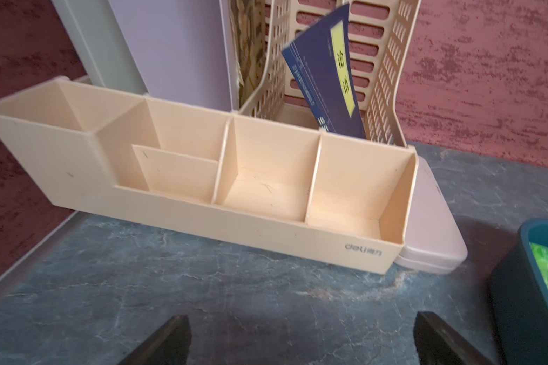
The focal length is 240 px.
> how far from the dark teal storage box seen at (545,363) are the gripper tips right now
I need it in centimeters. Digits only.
16.4
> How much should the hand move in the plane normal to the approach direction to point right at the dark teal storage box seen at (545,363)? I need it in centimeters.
right 14.9; down 6.5
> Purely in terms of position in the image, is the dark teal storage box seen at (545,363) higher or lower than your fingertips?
lower
